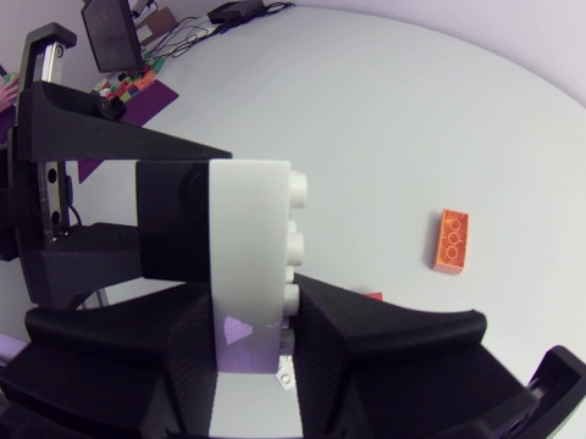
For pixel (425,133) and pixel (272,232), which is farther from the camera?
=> pixel (425,133)
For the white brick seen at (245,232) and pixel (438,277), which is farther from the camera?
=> pixel (438,277)
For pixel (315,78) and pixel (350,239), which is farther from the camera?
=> pixel (315,78)
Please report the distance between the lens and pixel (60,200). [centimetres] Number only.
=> 9.5
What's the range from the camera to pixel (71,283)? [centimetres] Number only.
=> 8.0
